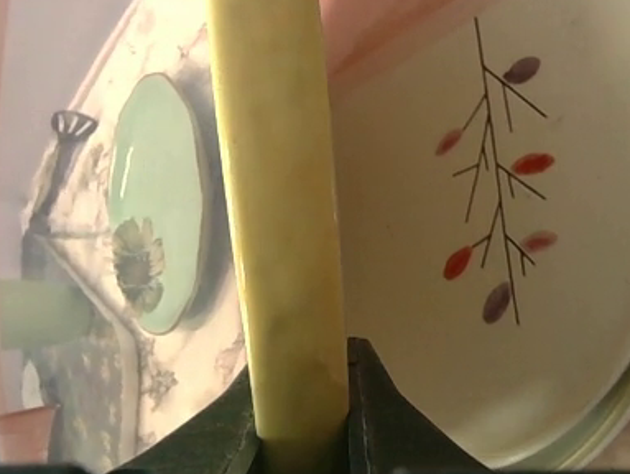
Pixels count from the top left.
Check whether the spot at x=254, y=2 lies at a greater depth than the spot at x=58, y=213.
nope

Estimate the depth separation of the spot at x=421, y=385 relative to the spot at x=255, y=130.
12.5 cm

What depth would a depth sensor at the camera report for the spot at x=257, y=198?
8.6 cm

How far is the spot at x=296, y=410 from where the picture was taken?
9.3 cm

i need the depth for the spot at x=594, y=377
16.3 cm

how far the spot at x=254, y=2 from the spot at x=255, y=130
1.6 cm

Estimate, in the real 3D scene, the distance from the spot at x=594, y=377 to the spot at x=296, y=410.
10.3 cm

